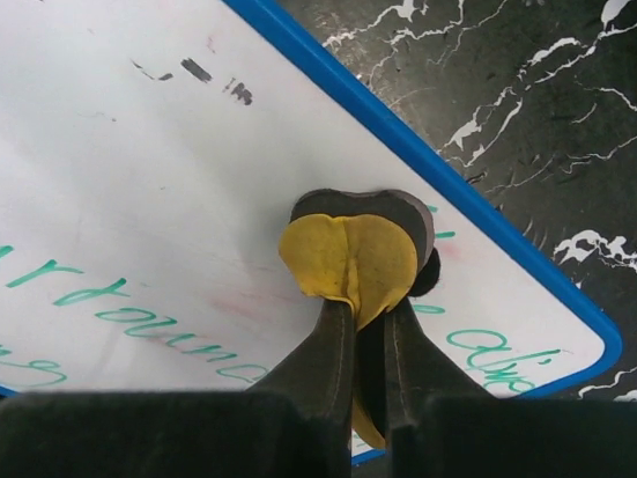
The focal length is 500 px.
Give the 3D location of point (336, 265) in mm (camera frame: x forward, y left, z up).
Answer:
(120, -5, -6)

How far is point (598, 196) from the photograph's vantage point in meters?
0.256

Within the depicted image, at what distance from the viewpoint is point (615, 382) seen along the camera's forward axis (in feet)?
0.923

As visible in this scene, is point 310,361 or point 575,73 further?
point 575,73

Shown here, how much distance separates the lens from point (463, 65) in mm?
240

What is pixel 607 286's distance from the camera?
0.268 meters

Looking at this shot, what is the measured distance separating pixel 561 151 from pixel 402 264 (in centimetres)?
18.1

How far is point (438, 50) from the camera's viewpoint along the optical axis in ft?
0.781

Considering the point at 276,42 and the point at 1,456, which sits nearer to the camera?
the point at 1,456

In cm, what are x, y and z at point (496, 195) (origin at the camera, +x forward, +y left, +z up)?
(25.4, -9.4, 2.3)

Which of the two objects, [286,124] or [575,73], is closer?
[286,124]

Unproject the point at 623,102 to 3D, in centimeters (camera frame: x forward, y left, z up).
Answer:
(24.5, -16.0, 7.2)

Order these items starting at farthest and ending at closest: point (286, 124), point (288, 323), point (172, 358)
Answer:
point (172, 358) → point (288, 323) → point (286, 124)

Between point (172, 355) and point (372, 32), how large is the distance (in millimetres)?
167

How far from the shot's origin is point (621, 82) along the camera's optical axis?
24.2 cm

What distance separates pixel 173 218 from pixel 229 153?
0.097 ft

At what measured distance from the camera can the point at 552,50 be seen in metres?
0.239

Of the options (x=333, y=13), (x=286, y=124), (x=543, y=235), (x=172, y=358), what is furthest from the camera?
(x=543, y=235)

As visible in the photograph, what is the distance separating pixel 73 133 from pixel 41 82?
1.3 centimetres

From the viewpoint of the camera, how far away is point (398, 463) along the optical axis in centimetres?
5.1

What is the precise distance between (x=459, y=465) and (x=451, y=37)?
0.791ft

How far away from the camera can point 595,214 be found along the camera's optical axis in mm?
258

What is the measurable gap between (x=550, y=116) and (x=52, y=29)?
0.223 metres
